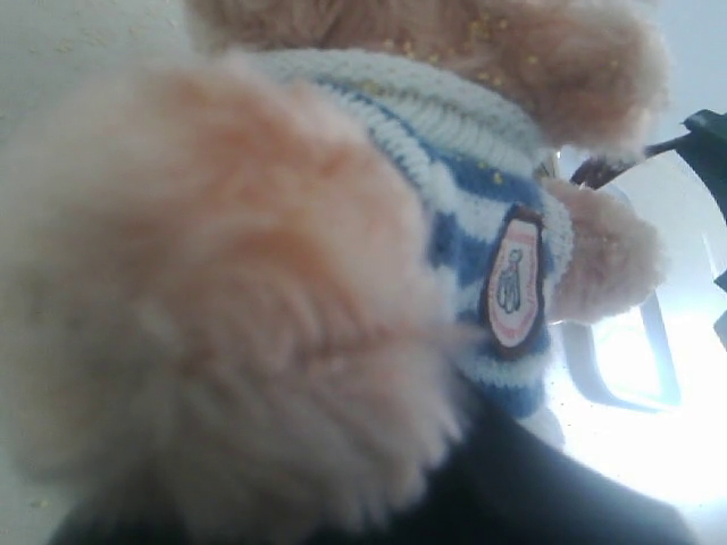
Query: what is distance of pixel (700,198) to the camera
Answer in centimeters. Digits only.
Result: 107.4
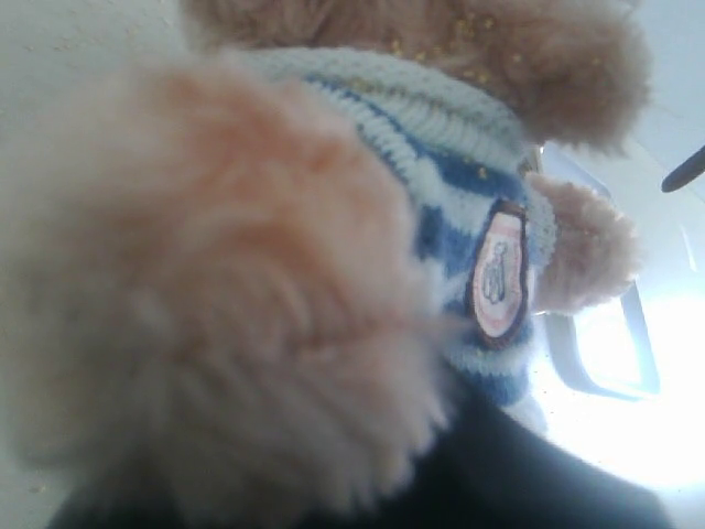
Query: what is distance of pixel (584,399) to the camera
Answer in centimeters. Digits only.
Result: 48.7
